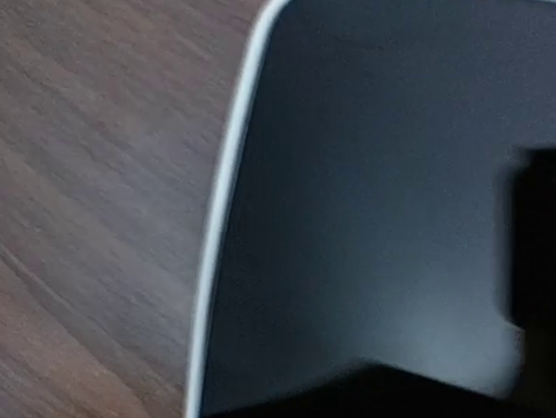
<question>What's the distance to the surface at column 523, row 7 from the camera position in cm?</question>
<answer>It's about 8 centimetres away.</answer>
<question>What's the z-distance of the surface at column 272, row 246 from the camera in cm?</question>
<answer>It's roughly 10 centimetres from the lens.</answer>
<question>I'd like the distance from the camera to the surface at column 486, row 240. (Unit: cm)</question>
<answer>Roughly 8 centimetres from the viewpoint.</answer>
<question>I'd like the distance from the camera to the surface at column 72, row 162. (Unit: cm)</question>
<answer>Around 11 centimetres.</answer>
